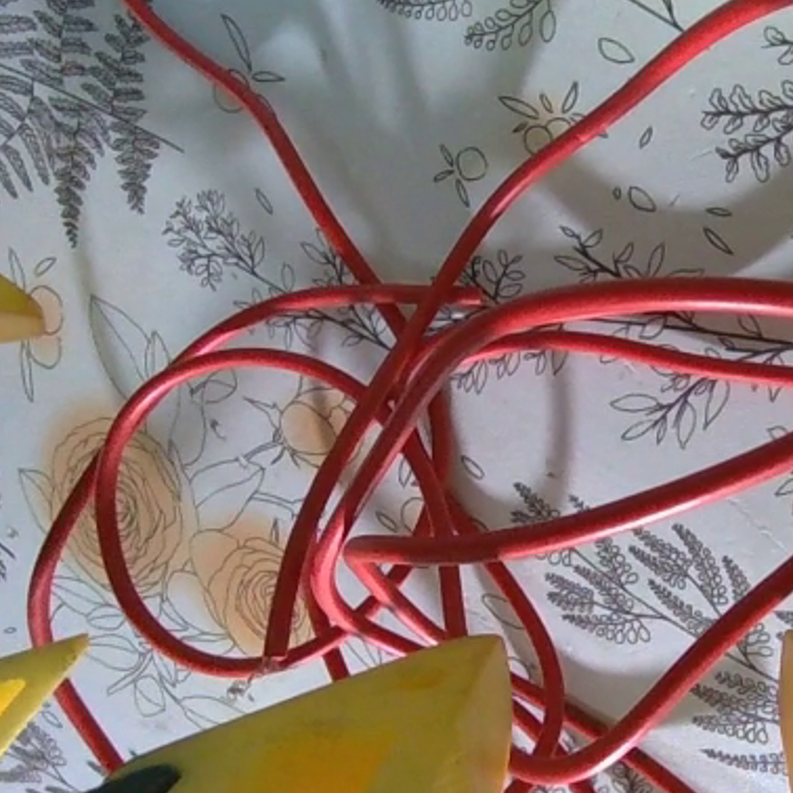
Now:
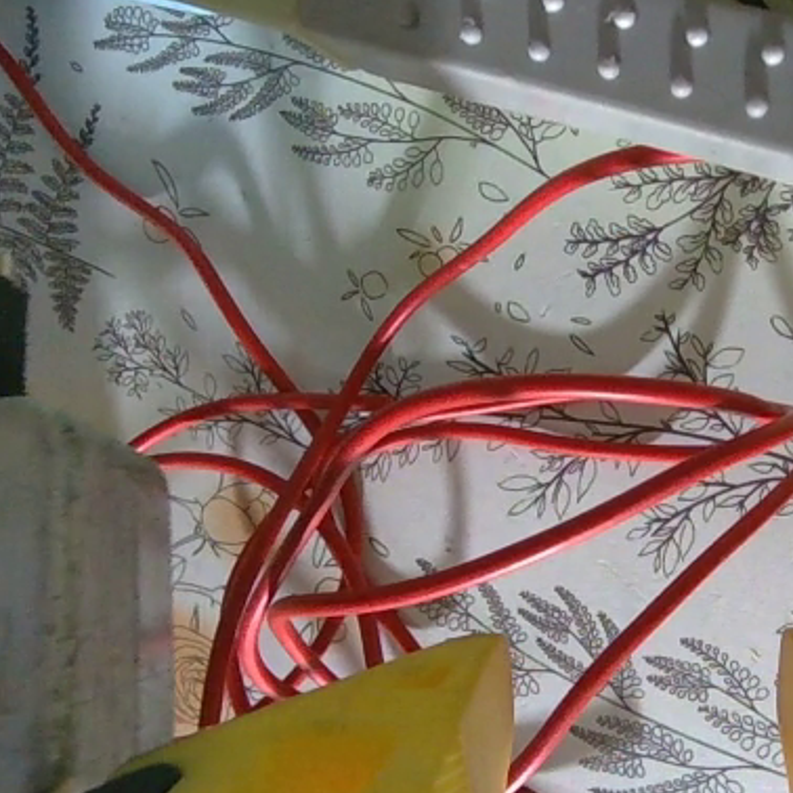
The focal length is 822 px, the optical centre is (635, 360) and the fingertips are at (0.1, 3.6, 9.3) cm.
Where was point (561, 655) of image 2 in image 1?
[676, 602]
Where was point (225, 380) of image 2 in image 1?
[304, 272]
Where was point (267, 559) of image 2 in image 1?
[341, 485]
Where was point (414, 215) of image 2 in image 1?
[519, 79]
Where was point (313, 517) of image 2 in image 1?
[396, 439]
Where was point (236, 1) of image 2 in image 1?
out of view
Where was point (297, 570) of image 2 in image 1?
[379, 491]
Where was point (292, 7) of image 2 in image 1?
out of view
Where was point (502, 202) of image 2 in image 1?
[626, 63]
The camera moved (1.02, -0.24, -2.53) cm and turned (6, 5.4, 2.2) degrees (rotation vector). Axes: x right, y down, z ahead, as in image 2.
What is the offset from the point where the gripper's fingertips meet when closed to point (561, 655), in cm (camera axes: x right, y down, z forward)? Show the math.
Same point in image 1: (676, 602)
Lens distortion: small
Without the rotation = (676, 602) rotated by (-6, -5.4, -2.2) degrees = (610, 698)
Disparity in x = 610 - 561 = 49 px
Pixels from centre = 610 - 635 = -25 px
Depth = (focal length * move right - pixels from centre * move ahead) / disparity = (822 * 1.02 - (-25) * (-2.53)) / 49 = (838.44 - 63.25) / 49 = 775.19 / 49 = 15.8 cm
Right of the camera = (x - centre x) * depth / focal length = (561 - 635) * 15.8 / 822 = -1.4 cm
Down from the camera = (y - centre y) * depth / focal length = (655 - 360) * 15.8 / 822 = 5.7 cm
Offset = (right, down, depth) - fingertips = (-1.4, 5.7, 15.8) - (0.1, 3.6, 9.3) = (-1.5, 2.1, 6.5) cm
Would closing now pinch that exact spot? no
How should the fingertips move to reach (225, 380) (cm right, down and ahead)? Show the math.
Same point in image 1: (304, 272)
Lens distortion: small
Without the rotation = (304, 272) rotated by (-6, -5.4, -2.2) degrees = (210, 371)
Disparity in x = 210 - 225 = -15 px
Pixels from centre = 210 - 635 = -425 px
Depth = (focal length * move right - pixels from centre * move ahead) / disparity = (822 * 1.02 - (-425) * (-2.53)) / (-15) = (838.44 - 1075.25) / (-15) = -236.81 / (-15) = 15.8 cm
Right of the camera = (x - centre x) * depth / focal length = (225 - 635) * 15.8 / 822 = -7.9 cm
Down from the camera = (y - centre y) * depth / focal length = (380 - 360) * 15.8 / 822 = 0.4 cm
Offset = (right, down, depth) - fingertips = (-7.9, 0.4, 15.8) - (0.1, 3.6, 9.3) = (-8.0, -3.2, 6.5) cm
Would closing now pinch that exact spot? no
